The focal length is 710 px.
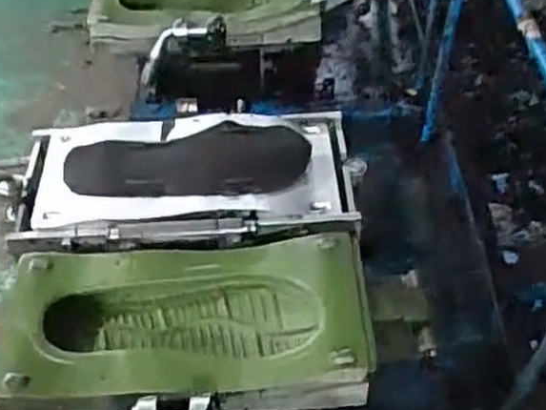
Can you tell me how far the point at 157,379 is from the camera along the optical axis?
26.74 inches

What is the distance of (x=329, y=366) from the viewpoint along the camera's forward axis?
660 mm

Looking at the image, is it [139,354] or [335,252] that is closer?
[139,354]

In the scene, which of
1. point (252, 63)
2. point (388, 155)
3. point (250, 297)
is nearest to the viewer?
point (250, 297)

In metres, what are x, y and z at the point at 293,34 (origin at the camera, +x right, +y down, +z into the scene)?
(0.033, -0.266, 1.117)

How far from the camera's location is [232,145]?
880 millimetres

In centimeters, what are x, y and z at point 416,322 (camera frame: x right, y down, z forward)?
(14.1, 11.5, 69.6)

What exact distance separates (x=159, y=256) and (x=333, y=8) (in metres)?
0.559

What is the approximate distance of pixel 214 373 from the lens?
679 mm

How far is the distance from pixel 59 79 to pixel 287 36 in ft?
4.871

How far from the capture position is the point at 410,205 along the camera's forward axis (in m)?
1.132

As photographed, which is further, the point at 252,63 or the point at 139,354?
the point at 252,63

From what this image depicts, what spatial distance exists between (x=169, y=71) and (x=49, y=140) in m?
0.434

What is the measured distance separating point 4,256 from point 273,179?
136.1 cm

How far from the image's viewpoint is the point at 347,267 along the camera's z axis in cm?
79.4

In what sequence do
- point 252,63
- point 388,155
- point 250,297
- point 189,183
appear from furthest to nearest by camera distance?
1. point 252,63
2. point 388,155
3. point 189,183
4. point 250,297

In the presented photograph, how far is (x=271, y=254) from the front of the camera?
794 millimetres

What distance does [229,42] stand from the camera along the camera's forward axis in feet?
3.656

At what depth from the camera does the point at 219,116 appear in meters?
0.927

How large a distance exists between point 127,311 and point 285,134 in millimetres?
308

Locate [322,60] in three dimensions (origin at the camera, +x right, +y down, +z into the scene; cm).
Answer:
(9.3, -27.2, 134.7)

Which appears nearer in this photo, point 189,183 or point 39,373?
point 39,373

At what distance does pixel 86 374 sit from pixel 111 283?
0.124m
